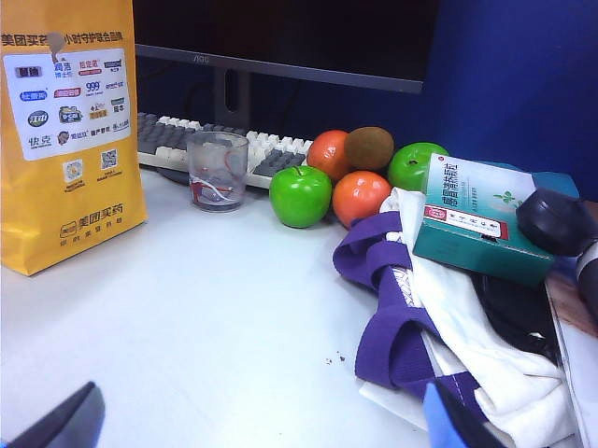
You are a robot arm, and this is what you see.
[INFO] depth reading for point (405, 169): 0.528 m
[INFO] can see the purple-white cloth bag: yes
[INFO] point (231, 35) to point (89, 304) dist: 0.402 m
